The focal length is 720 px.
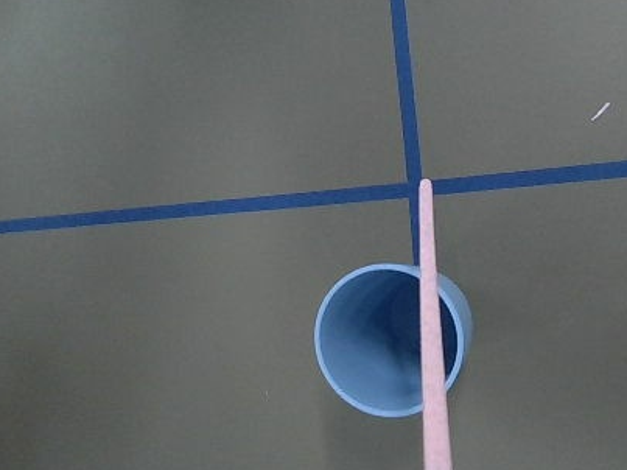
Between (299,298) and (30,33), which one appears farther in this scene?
(30,33)

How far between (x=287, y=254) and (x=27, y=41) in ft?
0.889

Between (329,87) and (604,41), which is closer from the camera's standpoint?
(604,41)

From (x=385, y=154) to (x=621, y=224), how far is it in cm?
15.6

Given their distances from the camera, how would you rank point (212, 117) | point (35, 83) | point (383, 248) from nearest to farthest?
point (383, 248) → point (212, 117) → point (35, 83)

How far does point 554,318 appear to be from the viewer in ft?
1.428

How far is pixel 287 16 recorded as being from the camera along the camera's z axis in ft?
1.641

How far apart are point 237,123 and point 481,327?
22.1 cm

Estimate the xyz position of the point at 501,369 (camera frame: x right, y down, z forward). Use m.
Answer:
(0.119, 0.086, 0.448)

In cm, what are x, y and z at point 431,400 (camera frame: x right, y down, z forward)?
(3.2, 4.4, 19.0)

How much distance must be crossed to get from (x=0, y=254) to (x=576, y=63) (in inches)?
17.84

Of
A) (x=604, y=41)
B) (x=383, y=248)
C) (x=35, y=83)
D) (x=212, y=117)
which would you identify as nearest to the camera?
(x=604, y=41)

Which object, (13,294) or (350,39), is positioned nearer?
(350,39)

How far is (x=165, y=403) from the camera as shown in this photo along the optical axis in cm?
53.9

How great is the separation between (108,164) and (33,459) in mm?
238

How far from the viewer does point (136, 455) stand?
21.57 inches

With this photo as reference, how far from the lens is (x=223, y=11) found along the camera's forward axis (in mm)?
518

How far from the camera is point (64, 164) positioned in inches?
22.40

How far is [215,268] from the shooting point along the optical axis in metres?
0.523

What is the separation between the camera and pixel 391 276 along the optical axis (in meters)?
0.415

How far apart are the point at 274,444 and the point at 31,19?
0.372 metres

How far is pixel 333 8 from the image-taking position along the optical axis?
0.488m

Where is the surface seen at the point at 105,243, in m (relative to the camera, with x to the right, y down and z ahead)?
(-0.155, 0.006, 0.557)
